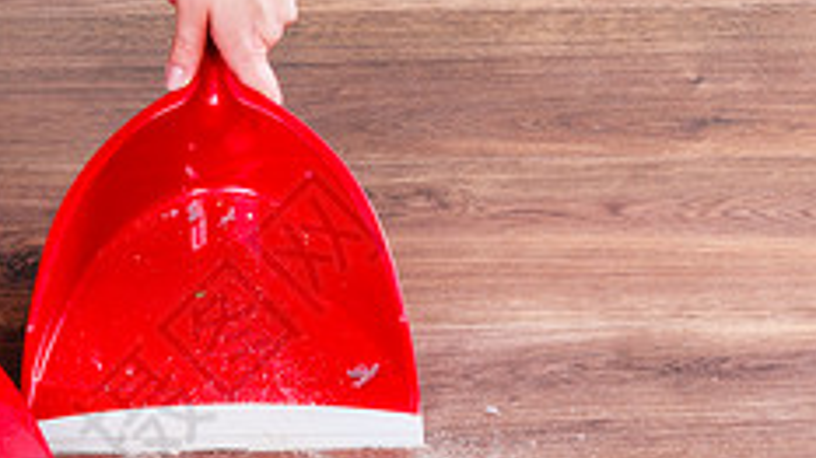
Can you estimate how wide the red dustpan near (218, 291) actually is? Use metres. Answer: It's about 0.21 m across.
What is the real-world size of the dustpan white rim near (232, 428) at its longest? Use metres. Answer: I'd guess 0.22 m.
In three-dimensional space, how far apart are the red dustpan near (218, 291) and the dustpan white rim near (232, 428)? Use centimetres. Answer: Best guess: 8 cm.
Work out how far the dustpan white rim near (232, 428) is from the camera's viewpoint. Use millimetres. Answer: That's 1359 mm.
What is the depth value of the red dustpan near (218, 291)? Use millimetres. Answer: Estimated at 1369 mm.
